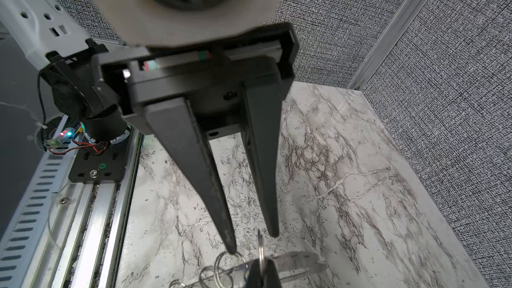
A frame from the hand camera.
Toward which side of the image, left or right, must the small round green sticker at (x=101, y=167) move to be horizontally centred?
right
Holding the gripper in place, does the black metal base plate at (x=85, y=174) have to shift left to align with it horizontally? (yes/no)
no
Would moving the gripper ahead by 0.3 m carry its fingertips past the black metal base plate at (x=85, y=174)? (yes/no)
yes
